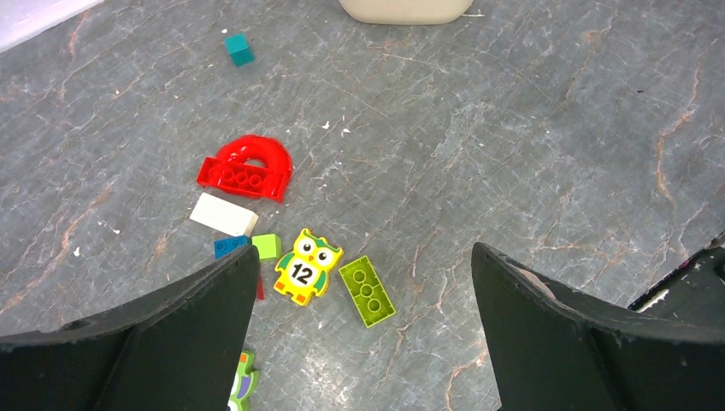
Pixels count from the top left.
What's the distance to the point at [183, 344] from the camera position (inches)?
About 3.5 in.

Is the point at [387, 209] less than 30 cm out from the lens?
No.

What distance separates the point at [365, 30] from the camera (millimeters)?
Around 481 mm.

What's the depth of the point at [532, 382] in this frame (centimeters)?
That's 9.5 cm.

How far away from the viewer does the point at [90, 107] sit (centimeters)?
Roughly 46.4 cm.

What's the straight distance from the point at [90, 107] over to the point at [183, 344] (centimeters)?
Looks like 51.2 cm.

